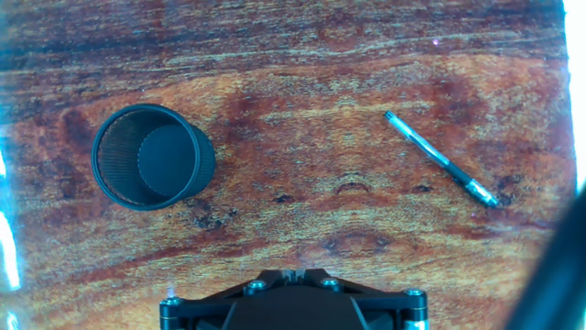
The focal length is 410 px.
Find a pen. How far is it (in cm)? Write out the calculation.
Pixel: (474, 189)
Endpoints: (385, 114), (494, 205)
Size in pixels = √((494 − 385)² + (205 − 114)²) = 142 px
Actual size ≈ 15.0 cm
Depth = focal length × actual size ÷ size in pixels = 410 × 15.0 ÷ 142 = 43.3 cm
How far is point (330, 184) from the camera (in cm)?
44.9
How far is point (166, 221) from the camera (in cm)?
45.0
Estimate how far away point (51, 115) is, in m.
0.450
